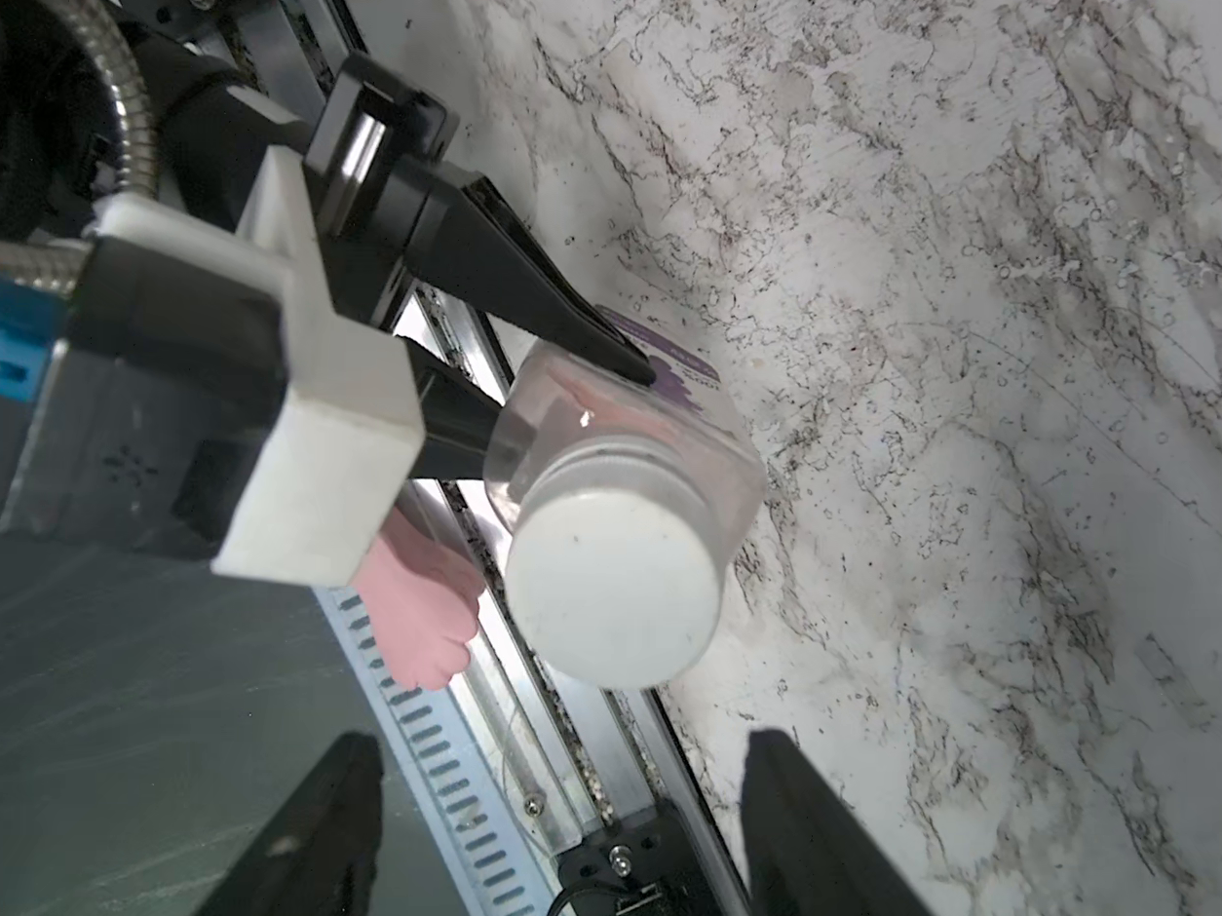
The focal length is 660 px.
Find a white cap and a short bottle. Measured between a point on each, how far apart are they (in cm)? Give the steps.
White cap: pixel (611, 570), depth ≈ 12.3 cm
Short bottle: pixel (625, 473), depth ≈ 12.2 cm
Gap in the image plane ≈ 1.7 cm
Depth gap = 12.3 - 12.2 = 0.1 cm
Total distance = √(gap in the image plane² + depth gap²) = √(1.7² + 0.1²) = 1.7 cm
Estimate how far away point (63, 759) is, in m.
0.342
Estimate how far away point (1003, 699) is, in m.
0.337
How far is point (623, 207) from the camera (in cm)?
30.5
